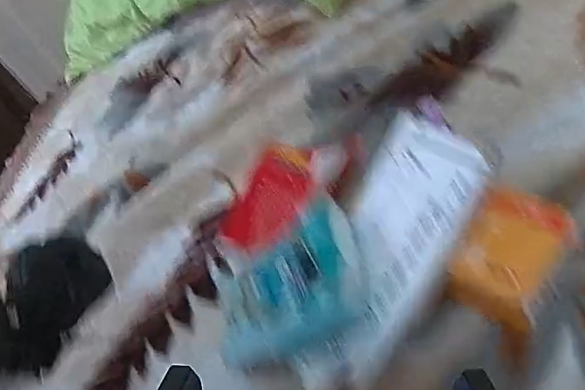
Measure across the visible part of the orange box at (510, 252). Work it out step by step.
True span ≈ 5.3 cm
Opposite edges: (483, 315), (535, 195)
Span in the image = √((535 − 483)² + (315 − 195)²) = 131 px
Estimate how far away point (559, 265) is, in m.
0.206
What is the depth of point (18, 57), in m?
1.002
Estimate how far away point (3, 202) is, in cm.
59.3
